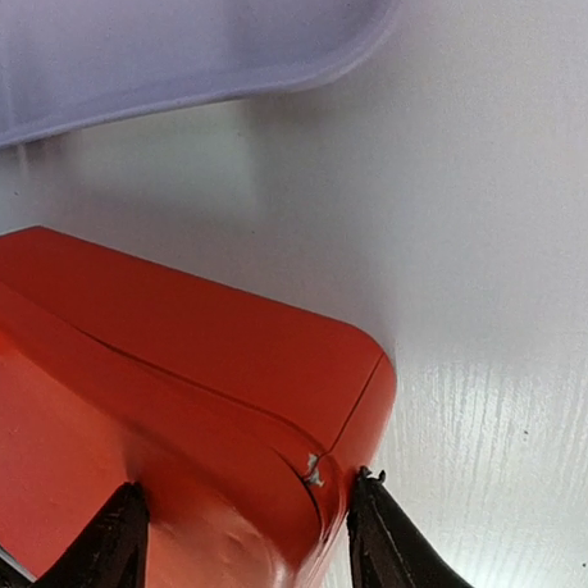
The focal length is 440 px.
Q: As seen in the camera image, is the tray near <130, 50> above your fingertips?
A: yes
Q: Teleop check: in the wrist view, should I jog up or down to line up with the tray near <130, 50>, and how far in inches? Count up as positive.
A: 3.9
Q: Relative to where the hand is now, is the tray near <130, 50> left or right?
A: left
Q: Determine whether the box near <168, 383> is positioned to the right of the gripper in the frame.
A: no
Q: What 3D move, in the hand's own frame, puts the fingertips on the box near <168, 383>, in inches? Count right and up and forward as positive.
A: [-0.6, 1.1, 0.5]
